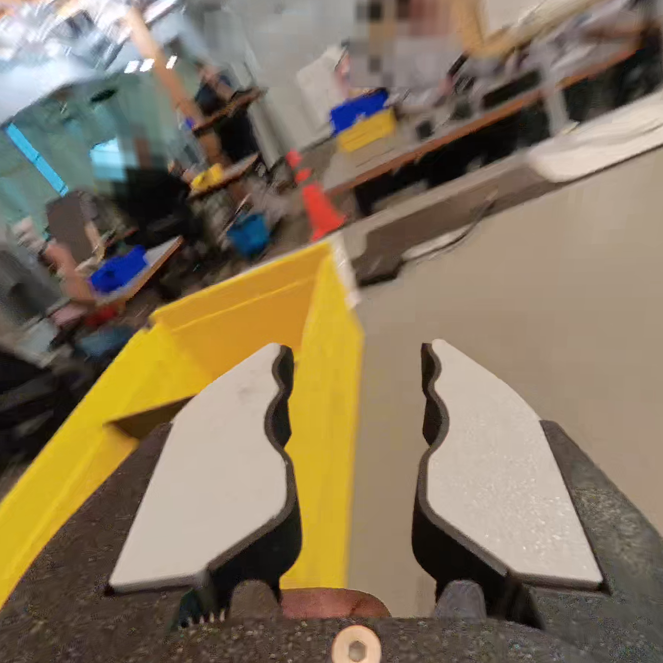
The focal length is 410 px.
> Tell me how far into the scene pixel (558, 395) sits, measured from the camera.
25.9 centimetres.
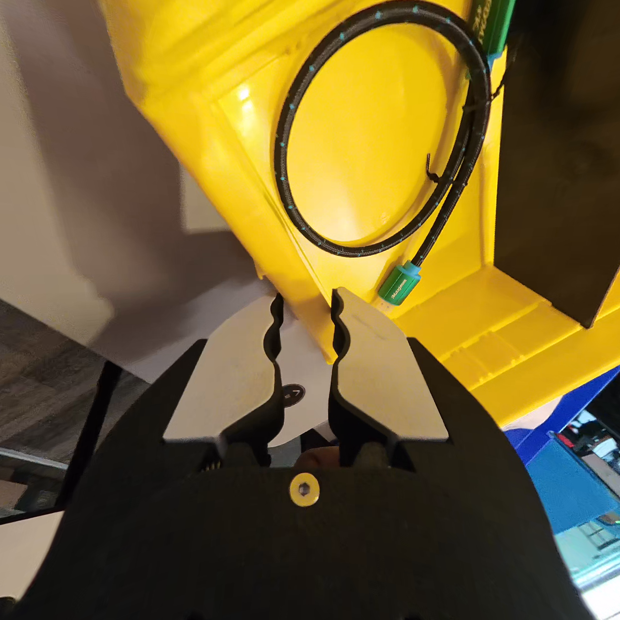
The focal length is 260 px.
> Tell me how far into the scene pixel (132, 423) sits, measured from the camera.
6.6 centimetres.
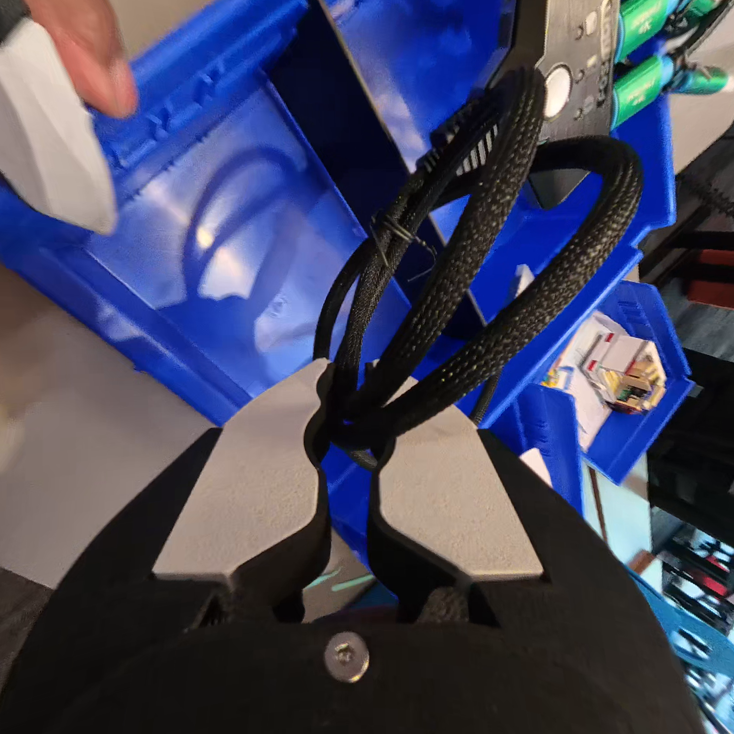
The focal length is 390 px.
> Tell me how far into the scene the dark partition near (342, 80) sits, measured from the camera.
18.3 centimetres.
